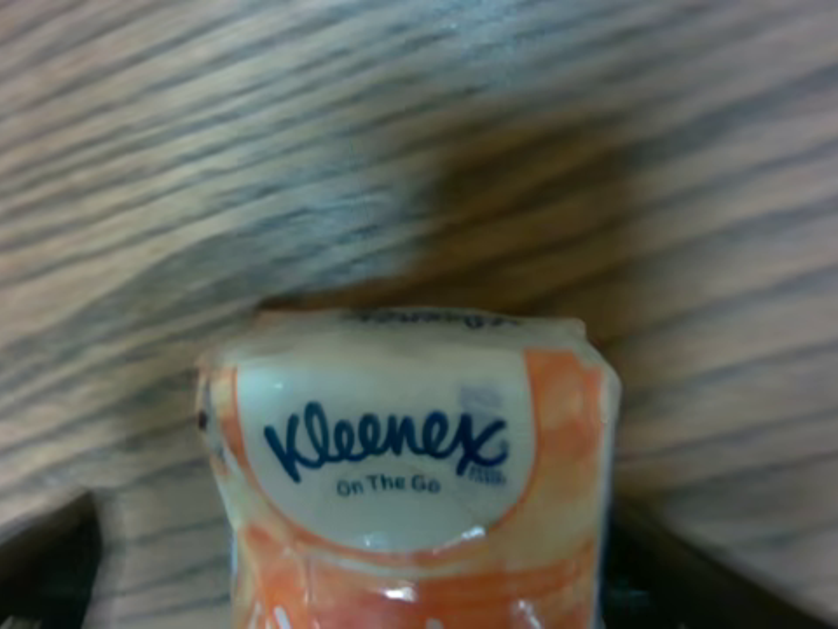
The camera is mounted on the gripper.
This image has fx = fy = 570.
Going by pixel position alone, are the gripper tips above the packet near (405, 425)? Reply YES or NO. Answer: NO
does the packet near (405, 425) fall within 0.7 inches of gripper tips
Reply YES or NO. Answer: NO
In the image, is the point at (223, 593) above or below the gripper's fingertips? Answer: below
